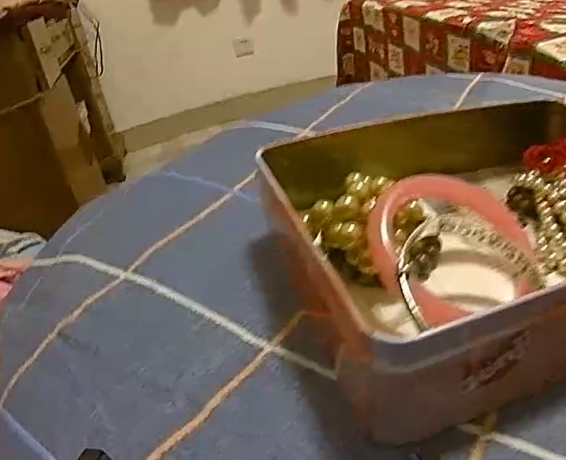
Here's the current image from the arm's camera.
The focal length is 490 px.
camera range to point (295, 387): 17.0 centimeters
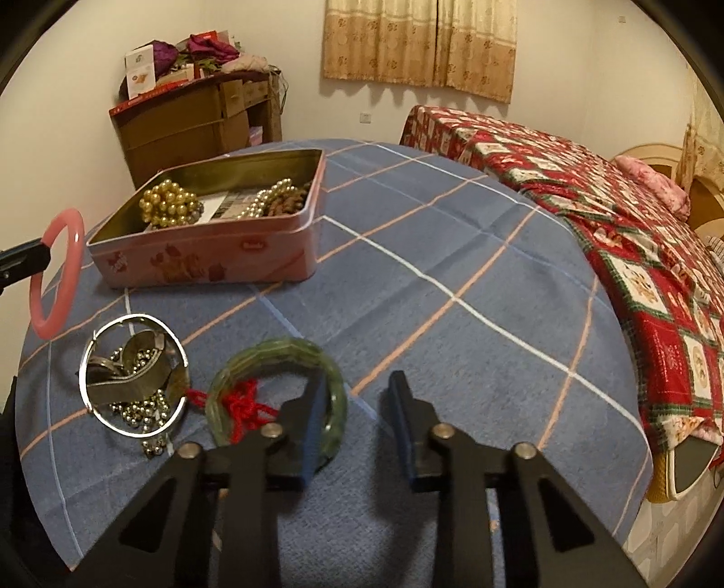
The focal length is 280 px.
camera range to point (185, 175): 25.2 centimeters
